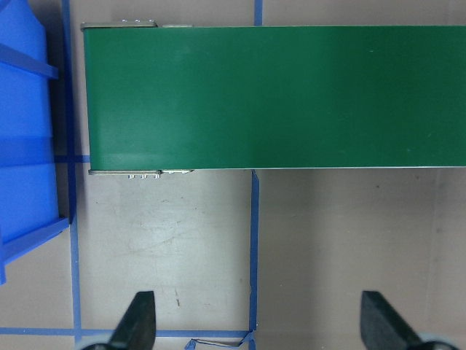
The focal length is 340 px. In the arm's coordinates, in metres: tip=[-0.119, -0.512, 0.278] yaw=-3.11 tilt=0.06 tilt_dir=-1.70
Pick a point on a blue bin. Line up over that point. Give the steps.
Blue bin: pixel (30, 220)
Going straight down, the gripper lands at: (244, 207)
Gap right in the image ≈ -0.242 m
Gap up in the image ≈ 0.001 m
Image right, in the arm's axes = (cos(yaw), sin(yaw)) = (cos(-3.11), sin(-3.11)) = (-1.000, -0.032)
Image up, in the arm's axes = (-sin(yaw), cos(yaw)) = (0.032, -1.000)
Move = gap right × image right + gap up × image up = -0.242 × (-1.000, -0.032) + 0.001 × (0.032, -1.000) = (0.242, 0.007) m
Target = tip + move = (-0.119, -0.512) + (0.242, 0.007) = (0.123, -0.505) m
Distance to move = √(0.242² + 0.007²) = 0.242 m
Lined up to begin with (within 0.02 m)? 0.242 ≥ 0.02, so no
